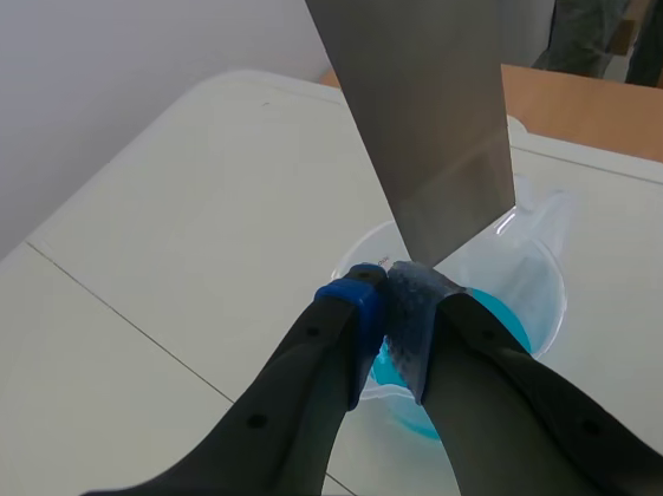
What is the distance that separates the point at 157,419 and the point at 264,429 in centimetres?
24.6

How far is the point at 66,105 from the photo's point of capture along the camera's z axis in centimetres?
54.3

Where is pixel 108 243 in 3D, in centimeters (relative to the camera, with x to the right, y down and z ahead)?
(-18.5, -0.3, 38.9)

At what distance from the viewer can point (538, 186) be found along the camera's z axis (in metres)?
0.306

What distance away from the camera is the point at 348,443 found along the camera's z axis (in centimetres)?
24.1

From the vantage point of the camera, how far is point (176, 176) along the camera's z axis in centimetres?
41.9

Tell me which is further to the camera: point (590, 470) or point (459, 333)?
point (459, 333)

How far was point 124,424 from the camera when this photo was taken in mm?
284

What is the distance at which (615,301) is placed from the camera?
24.7 centimetres

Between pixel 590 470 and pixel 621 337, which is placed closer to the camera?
pixel 590 470

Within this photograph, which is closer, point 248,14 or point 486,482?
point 486,482

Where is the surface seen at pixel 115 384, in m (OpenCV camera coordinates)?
(-0.142, 0.090, 0.303)

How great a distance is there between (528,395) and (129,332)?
12.21 inches

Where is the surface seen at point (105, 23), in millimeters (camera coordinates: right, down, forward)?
(-259, -259, 547)

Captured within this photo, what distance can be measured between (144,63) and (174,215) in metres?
0.305

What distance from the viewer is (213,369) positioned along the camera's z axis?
29.1 cm

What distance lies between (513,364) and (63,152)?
605mm

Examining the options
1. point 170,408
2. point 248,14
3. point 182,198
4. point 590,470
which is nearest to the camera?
point 590,470

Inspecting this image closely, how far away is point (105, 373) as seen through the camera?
31.1 cm

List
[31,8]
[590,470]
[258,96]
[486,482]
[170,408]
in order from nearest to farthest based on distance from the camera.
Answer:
1. [590,470]
2. [486,482]
3. [170,408]
4. [258,96]
5. [31,8]

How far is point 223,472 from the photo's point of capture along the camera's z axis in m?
0.060

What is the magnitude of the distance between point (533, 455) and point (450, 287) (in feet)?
0.154

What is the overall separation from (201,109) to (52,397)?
0.295 meters
